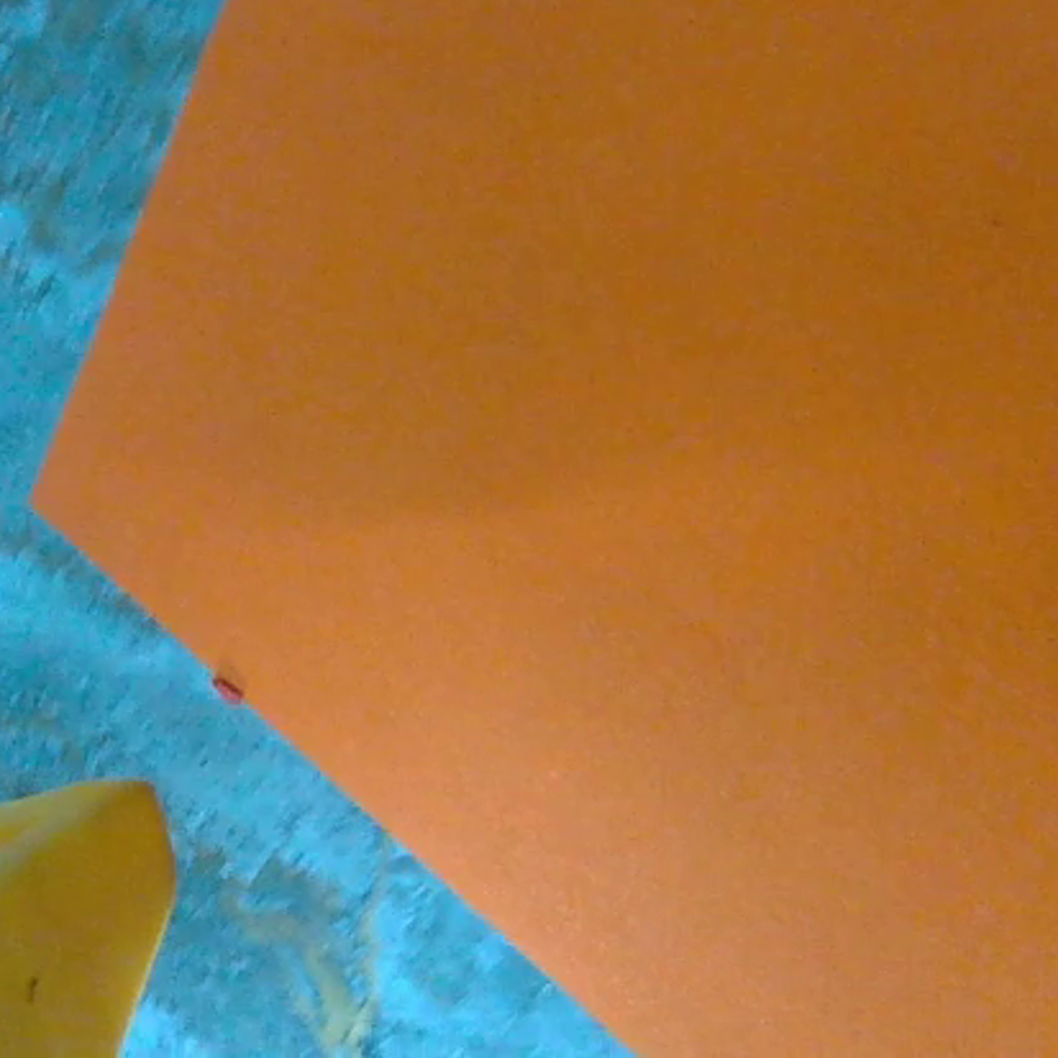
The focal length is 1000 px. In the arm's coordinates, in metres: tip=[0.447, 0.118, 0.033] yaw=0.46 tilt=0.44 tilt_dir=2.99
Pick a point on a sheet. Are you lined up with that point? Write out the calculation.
Sheet: pixel (803, 341)
Where the gripper would land: (713, 747)
Offset right in the image ≈ 0.010 m
Offset up in the image ≈ 0.043 m
Image right, in the arm's axes = (cos(yaw), sin(yaw)) = (cos(0.46), sin(0.46)) = (0.896, 0.444)
Image up, in the arm's axes = (-sin(yaw), cos(yaw)) = (-0.444, 0.896)
Move = offset right × image right + offset up × image up = 0.010 × (0.896, 0.444) + 0.043 × (-0.444, 0.896) = (-0.010, 0.043) m
Goal = tip + move = (0.447, 0.118) + (-0.010, 0.043) = (0.437, 0.161) m
Length of the move = √((-0.010)² + 0.043²) = 0.044 m
Lined up (within 0.02 m)? 0.044 ≥ 0.02, so no
